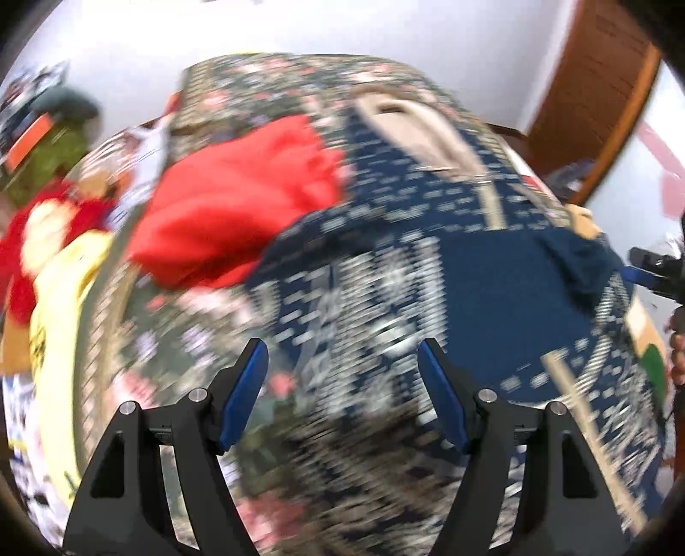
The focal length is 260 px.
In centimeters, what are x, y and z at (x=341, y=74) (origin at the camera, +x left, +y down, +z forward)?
(0.6, -49.4, 50.4)

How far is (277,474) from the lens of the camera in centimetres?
16.4

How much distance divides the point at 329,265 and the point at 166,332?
0.562 feet

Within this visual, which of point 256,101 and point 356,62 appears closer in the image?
point 256,101

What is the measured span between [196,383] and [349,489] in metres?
0.151

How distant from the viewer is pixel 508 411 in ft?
0.204

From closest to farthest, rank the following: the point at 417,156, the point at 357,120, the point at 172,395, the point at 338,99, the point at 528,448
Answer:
the point at 528,448 → the point at 172,395 → the point at 417,156 → the point at 357,120 → the point at 338,99

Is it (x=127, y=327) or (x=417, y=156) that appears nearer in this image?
(x=127, y=327)

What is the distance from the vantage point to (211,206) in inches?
8.26

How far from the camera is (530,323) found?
0.639 feet

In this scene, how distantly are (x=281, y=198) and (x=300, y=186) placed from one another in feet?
0.081

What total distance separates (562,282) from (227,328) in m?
0.363

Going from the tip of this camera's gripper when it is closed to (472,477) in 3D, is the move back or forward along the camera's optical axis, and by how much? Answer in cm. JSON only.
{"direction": "back", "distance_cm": 8.7}

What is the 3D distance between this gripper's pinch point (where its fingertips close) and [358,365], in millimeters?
74

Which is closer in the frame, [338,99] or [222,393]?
[222,393]

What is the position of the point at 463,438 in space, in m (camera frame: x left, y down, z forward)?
(-0.035, 0.047, 0.060)

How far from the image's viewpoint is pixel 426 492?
0.427 ft

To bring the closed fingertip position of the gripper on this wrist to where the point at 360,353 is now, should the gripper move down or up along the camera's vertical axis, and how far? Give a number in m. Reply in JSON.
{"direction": "down", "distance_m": 0.026}

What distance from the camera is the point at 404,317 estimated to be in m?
0.208

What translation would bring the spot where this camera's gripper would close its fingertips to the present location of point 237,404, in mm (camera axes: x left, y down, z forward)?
(35, 8, -54)

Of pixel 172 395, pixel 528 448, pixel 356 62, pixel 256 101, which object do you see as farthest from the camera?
pixel 356 62

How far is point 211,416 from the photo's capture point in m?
0.066

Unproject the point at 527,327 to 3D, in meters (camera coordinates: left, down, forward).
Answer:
(-0.166, 0.046, 0.192)

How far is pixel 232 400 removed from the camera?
0.074m

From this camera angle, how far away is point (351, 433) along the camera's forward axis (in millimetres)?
175

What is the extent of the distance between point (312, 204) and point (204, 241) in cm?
10.7

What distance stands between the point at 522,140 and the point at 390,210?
2.346 metres
